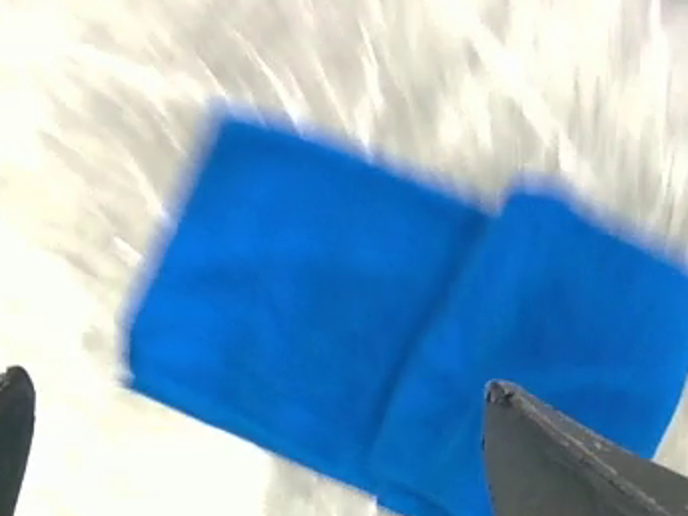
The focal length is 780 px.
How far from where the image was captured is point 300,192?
39.8 cm

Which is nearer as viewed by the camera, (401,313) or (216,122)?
(401,313)

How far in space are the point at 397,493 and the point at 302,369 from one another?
0.073m

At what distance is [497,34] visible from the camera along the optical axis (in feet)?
1.374

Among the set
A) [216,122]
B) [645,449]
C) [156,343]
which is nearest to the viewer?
[645,449]

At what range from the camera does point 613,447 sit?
0.357 feet

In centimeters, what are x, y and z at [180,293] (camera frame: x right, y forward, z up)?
(-8.2, 38.7, -1.8)

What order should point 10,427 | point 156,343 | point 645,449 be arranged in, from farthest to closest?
point 156,343
point 645,449
point 10,427

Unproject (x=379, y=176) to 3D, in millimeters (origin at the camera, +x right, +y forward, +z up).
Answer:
(18, 399, 41)

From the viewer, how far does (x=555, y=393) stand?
354 mm

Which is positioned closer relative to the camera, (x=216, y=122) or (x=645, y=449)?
(x=645, y=449)

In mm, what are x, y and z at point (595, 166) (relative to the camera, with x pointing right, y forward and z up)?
(125, 402, 45)

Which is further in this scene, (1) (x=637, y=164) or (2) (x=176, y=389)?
(1) (x=637, y=164)

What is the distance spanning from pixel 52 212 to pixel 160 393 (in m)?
0.111

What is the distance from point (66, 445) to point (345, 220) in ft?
0.583

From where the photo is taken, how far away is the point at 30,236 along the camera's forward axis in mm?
395

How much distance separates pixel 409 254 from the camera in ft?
1.269

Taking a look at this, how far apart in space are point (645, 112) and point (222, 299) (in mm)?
233

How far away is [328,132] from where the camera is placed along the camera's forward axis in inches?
16.02

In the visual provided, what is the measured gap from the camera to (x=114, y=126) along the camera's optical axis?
16.07 inches

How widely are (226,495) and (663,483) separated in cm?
29.8

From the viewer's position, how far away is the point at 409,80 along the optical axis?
413 mm
